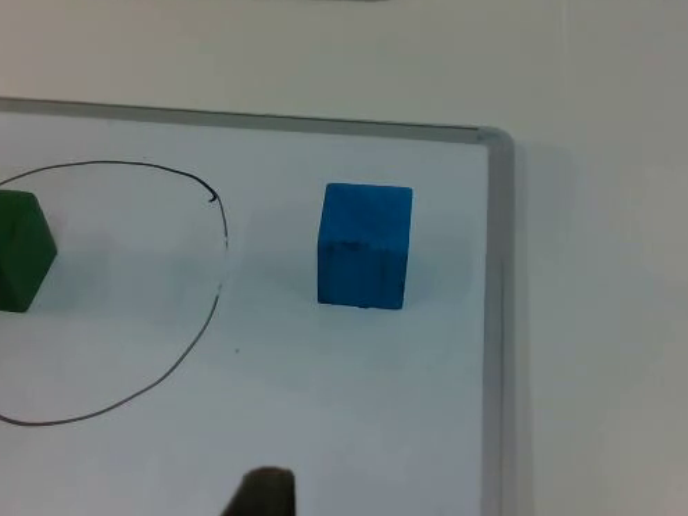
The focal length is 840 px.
> How wide do my fingers need to spread to hold the blue cube?
4.8 centimetres
> how long the blue cube in real life
6.9 centimetres
